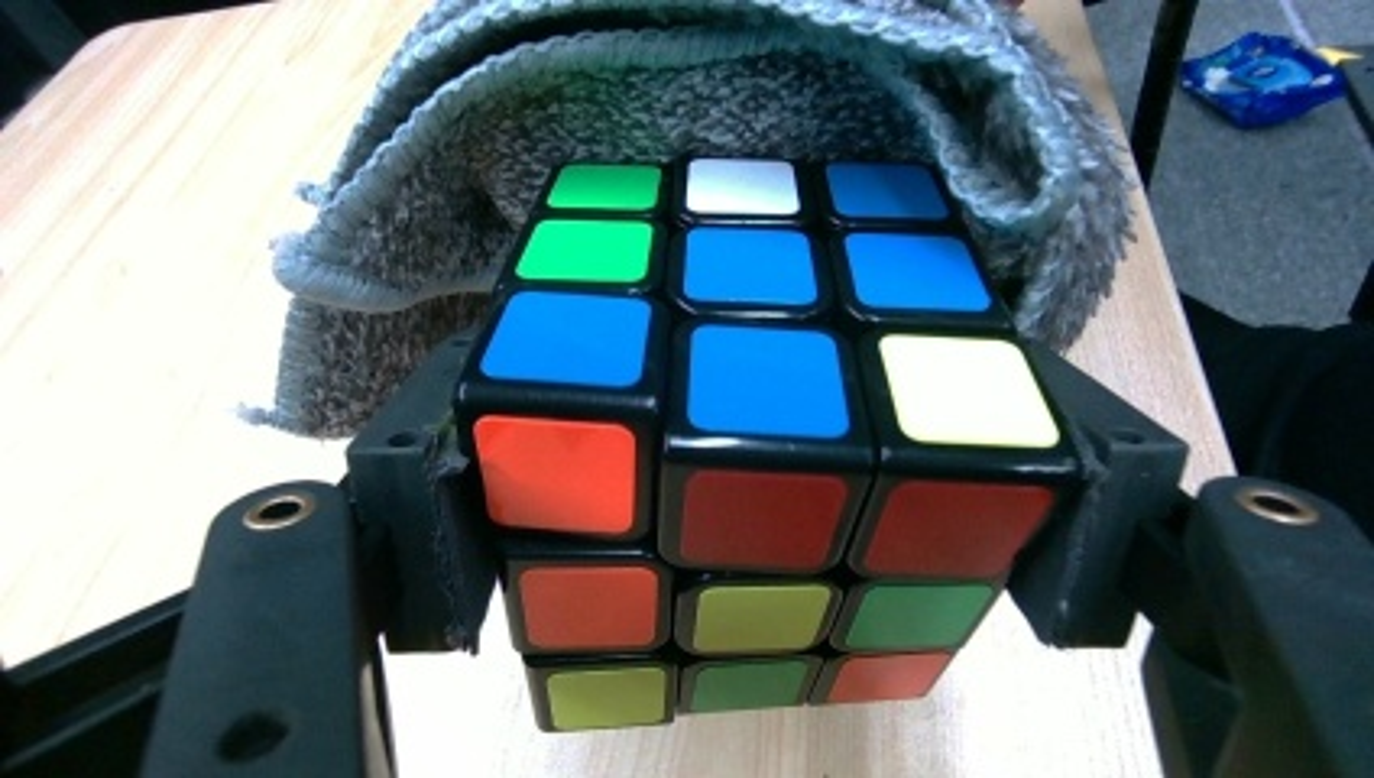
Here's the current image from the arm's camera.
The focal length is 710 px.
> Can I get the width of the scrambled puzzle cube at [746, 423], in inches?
about 2.5 inches
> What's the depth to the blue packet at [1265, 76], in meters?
about 1.129 meters
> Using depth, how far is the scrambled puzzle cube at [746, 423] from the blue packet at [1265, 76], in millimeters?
about 1496 millimeters
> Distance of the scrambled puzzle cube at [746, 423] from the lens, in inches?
about 2.8 inches
